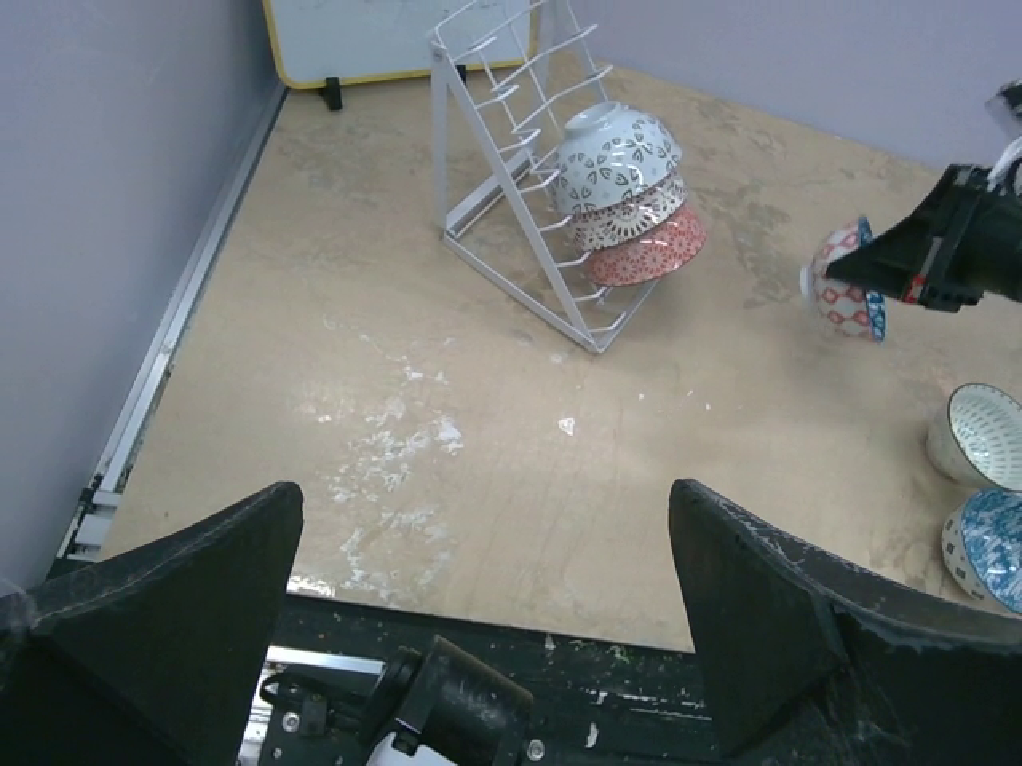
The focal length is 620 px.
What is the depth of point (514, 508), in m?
0.53
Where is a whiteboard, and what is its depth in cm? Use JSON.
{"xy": [356, 40], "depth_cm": 63.4}
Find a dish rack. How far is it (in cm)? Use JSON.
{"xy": [583, 315], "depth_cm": 62.4}
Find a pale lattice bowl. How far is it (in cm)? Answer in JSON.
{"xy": [974, 439], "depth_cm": 65.2}
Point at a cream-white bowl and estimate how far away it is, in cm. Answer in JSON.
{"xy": [615, 152], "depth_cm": 48.4}
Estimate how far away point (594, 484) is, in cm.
55.6
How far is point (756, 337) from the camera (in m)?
0.67
